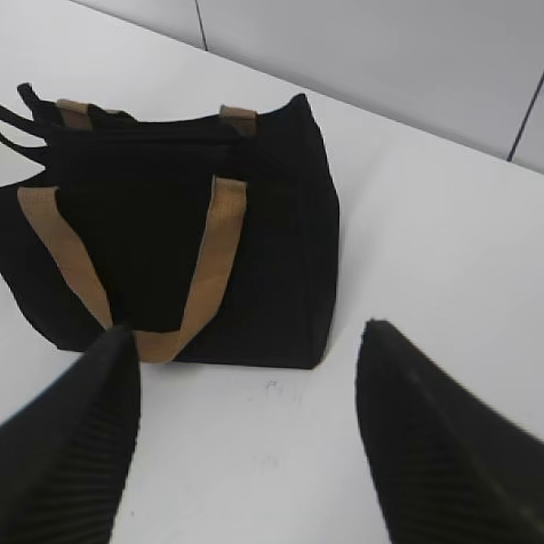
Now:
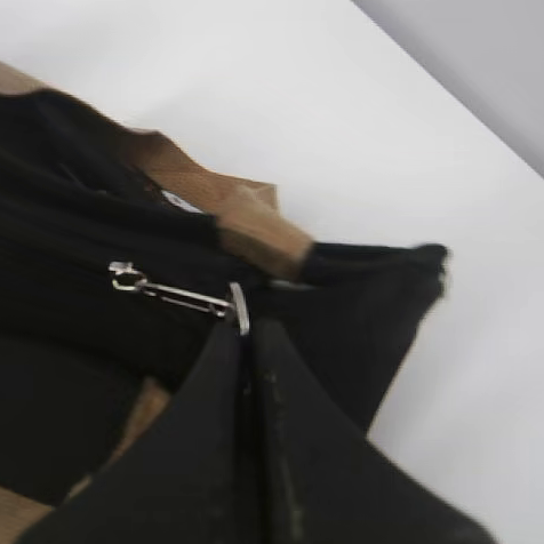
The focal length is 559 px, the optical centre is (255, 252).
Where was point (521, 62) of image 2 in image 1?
[365, 61]
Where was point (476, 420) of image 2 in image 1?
[406, 251]
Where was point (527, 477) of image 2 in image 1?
[445, 270]
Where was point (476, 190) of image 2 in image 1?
[369, 138]
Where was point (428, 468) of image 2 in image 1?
[385, 282]
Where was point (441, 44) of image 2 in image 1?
[323, 70]
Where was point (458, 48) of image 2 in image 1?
[333, 69]
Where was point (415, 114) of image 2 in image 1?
[322, 112]
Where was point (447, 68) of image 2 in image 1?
[332, 82]
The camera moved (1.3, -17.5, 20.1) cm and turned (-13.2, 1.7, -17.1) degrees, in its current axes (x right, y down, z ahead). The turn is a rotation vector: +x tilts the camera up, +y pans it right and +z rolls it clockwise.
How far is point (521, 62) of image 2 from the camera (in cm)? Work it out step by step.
In image 1: (365, 61)
Lens distortion: small
With the camera's turn undone = (365, 61) rotated by (13.2, -1.7, 17.1) degrees = (435, -49)
Disparity in y = -49 - 62 = -111 px
Pixels from centre = -49 - 252 = -301 px
Depth = (focal length * move down - pixels from centre * move ahead) / disparity = (559 * (-17.5) - (-301) * 20.1) / (-111) = (-9782.5 - (-6050.1)) / (-111) = -3732.4 / (-111) = 33.6 cm
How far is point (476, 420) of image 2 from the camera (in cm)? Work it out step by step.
In image 1: (406, 251)
Lens distortion: small
With the camera's turn undone = (406, 251) rotated by (13.2, -1.7, 17.1) degrees = (404, 166)
Disparity in y = 166 - 420 = -254 px
Pixels from centre = 166 - 252 = -86 px
Depth = (focal length * move down - pixels from centre * move ahead) / disparity = (559 * (-17.5) - (-86) * 20.1) / (-254) = (-9782.5 - (-1728.6)) / (-254) = -8053.9 / (-254) = 31.7 cm
